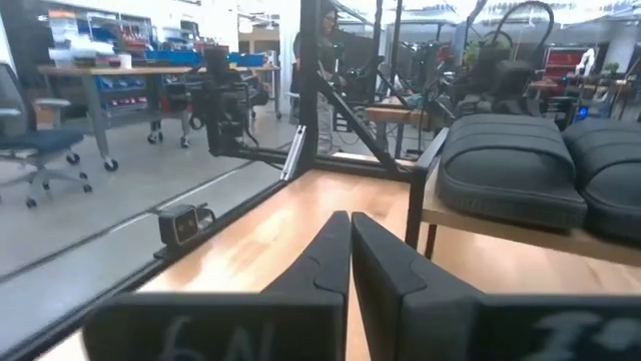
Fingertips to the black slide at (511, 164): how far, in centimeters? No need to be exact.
18 centimeters

